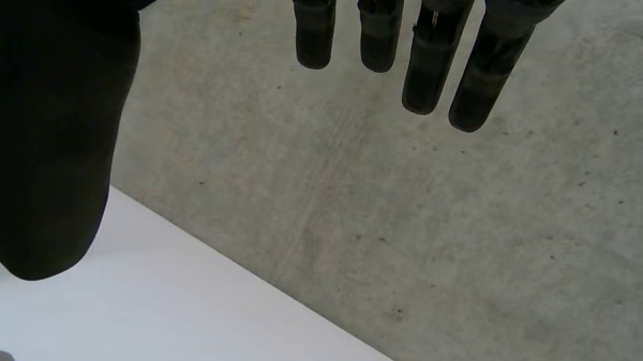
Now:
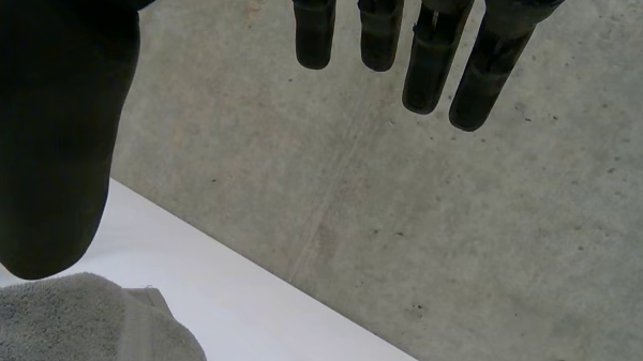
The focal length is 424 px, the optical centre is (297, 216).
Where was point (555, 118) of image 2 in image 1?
[531, 132]
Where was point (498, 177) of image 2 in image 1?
[477, 187]
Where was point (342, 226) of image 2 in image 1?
[326, 231]
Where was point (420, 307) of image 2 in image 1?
[400, 311]
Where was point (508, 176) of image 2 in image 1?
[486, 186]
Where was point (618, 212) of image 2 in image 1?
[588, 223]
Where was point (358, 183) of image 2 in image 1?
[342, 190]
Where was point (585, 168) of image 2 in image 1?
[558, 181]
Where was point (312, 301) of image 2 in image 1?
[295, 303]
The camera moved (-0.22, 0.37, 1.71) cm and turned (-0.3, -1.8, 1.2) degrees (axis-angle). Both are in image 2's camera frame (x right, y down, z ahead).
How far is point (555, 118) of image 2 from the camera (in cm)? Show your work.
Match in image 1: (531, 132)
Lens distortion: small
Without the rotation = (531, 132) rotated by (0.3, 1.8, -1.2) degrees = (547, 123)
Disparity in x = 547 - 555 = -8 px, too small to triangulate
Estimated depth ≈ 55.8 cm
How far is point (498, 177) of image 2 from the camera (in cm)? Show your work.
Match in image 1: (477, 187)
Lens distortion: small
Without the rotation = (477, 187) rotated by (0.3, 1.8, -1.2) degrees = (492, 180)
Disparity in x = 492 - 498 = -6 px, too small to triangulate
Estimated depth ≈ 59.3 cm
